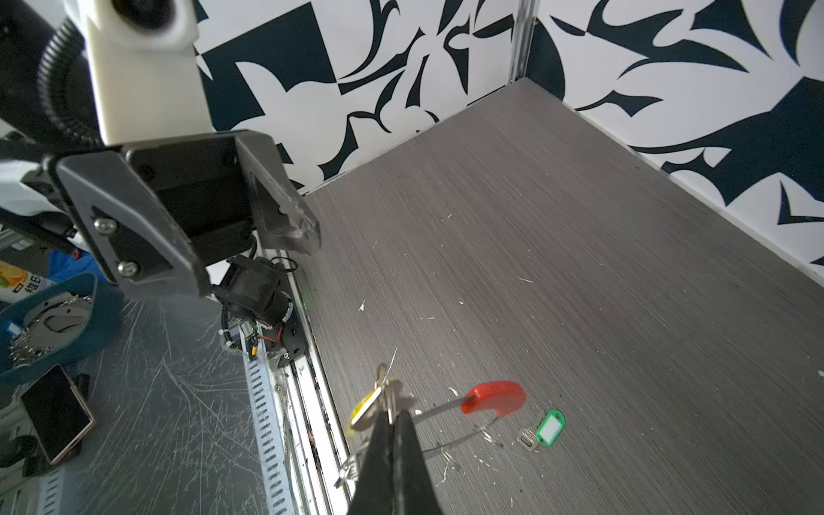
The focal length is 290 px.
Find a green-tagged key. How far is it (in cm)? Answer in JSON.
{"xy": [550, 428], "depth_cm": 38.9}
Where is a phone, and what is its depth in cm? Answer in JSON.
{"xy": [56, 406], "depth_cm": 51.5}
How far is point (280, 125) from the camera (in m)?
0.62
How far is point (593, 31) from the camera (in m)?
0.58
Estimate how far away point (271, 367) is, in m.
0.50
